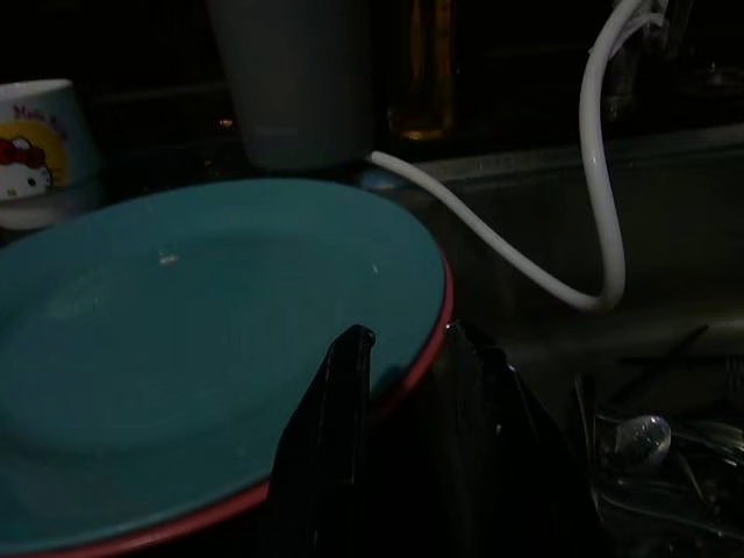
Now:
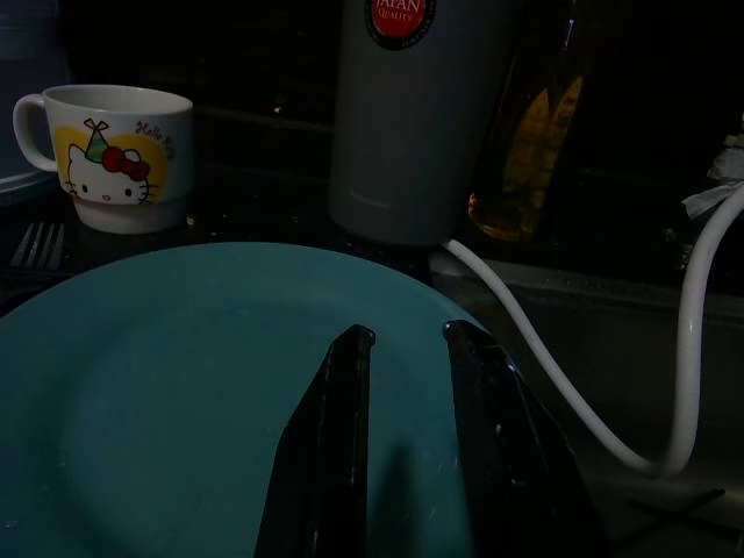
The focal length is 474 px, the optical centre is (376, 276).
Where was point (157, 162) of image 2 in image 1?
[50, 144]
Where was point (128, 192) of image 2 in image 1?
[31, 182]
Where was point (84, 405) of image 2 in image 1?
[9, 360]
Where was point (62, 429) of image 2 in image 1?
out of view
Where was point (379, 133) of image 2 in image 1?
[263, 60]
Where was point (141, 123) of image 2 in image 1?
[17, 108]
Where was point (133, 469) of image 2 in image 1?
[61, 396]
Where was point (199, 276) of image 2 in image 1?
[114, 234]
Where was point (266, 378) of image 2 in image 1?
[190, 301]
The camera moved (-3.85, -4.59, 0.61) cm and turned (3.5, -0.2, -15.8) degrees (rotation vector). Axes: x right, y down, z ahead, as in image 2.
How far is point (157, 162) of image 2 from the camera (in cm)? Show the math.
In image 1: (50, 144)
Lens distortion: small
With the camera's turn undone = (50, 144) rotated by (-3.5, 0.2, 15.8) degrees = (102, 94)
Shift in y = 94 - 162 = -68 px
Pixels from centre = 94 - 276 = -182 px
Depth = (focal length × move down - pixels from centre × move ahead) / shift = (474 × (-4.59) - (-182) × 0.61) / (-68) = (-2175.66 - (-111.02)) / (-68) = -2064.64 / (-68) = 30.4 cm
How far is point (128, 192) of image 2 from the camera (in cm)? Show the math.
In image 1: (31, 182)
Lens distortion: small
With the camera's turn undone = (31, 182) rotated by (-3.5, 0.2, 15.8) degrees = (73, 124)
Shift in y = 124 - 192 = -68 px
Pixels from centre = 124 - 276 = -152 px
Depth = (focal length × move down - pixels from centre × move ahead) / shift = (474 × (-4.59) - (-152) × 0.61) / (-68) = (-2175.66 - (-92.72)) / (-68) = -2082.94 / (-68) = 30.6 cm
